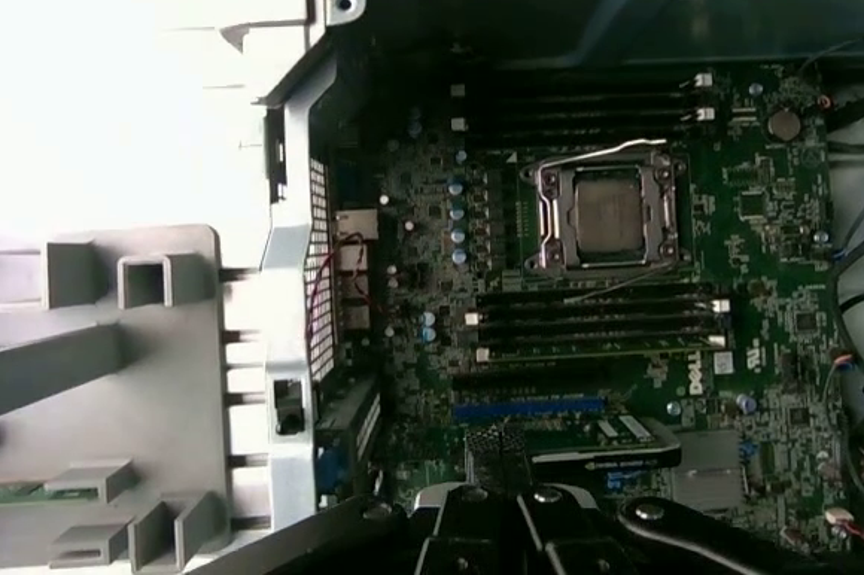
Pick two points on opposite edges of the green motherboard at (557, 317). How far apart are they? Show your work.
True size ≈ 28.0 cm
Edge pixels: (373, 326), (825, 306)
Apparent size = √((825 - 373)² + (326 - 306)²) = 452 px
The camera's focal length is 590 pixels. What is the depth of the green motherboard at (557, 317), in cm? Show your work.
Distance = focal length × true size / apparent size = 590 × 28.0 / 452 = 36.5 cm
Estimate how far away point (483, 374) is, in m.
0.355
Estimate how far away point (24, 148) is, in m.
0.379
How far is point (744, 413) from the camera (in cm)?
36.1
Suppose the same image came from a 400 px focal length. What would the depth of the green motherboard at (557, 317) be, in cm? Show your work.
Distance = focal length × true size / apparent size = 400 × 28.0 / 452 = 24.8 cm
